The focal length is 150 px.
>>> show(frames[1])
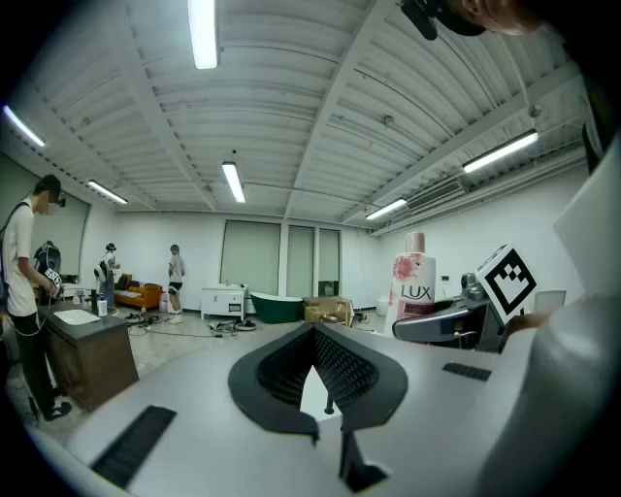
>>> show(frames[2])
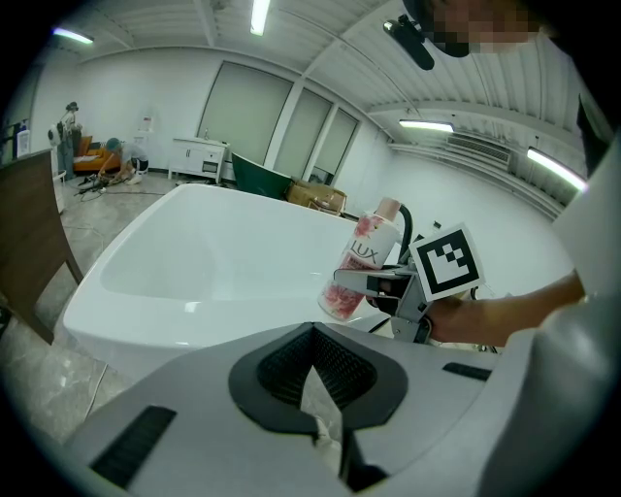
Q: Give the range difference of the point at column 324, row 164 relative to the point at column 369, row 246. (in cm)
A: 322 centimetres
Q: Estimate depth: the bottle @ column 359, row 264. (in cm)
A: 22 centimetres
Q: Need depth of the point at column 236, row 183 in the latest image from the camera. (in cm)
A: 287 centimetres
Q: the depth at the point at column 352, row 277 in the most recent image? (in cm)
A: 20 centimetres
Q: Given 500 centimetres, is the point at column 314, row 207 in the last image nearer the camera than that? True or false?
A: true
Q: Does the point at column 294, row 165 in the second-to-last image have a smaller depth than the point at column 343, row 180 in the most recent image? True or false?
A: true
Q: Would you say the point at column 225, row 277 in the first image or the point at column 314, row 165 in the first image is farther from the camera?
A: the point at column 225, row 277 in the first image
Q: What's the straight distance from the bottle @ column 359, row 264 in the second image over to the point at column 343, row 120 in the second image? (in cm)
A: 419 centimetres
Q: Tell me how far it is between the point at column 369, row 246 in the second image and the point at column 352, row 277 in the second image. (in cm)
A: 5 centimetres
